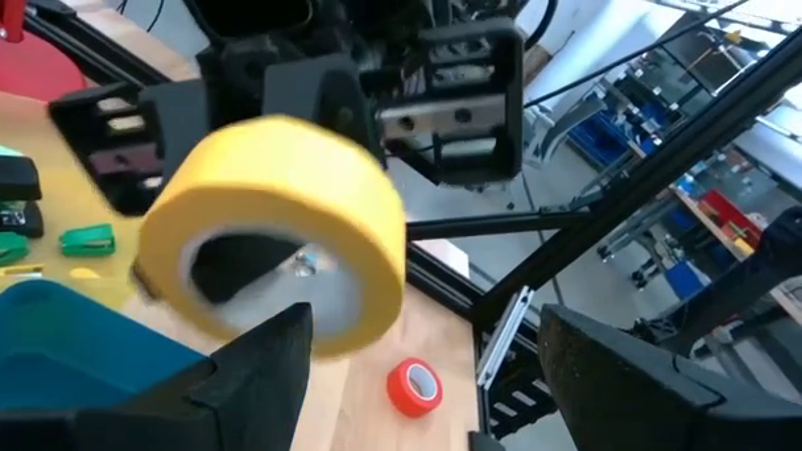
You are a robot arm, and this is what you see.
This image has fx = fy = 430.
Measured sideways from the fingers, the position of the blue tray at (53, 354) is 24 centimeters to the left.
The range from the camera to the blue tray at (53, 354) is 29 centimeters.
In this image, the black stapler sits on the gripper's left.
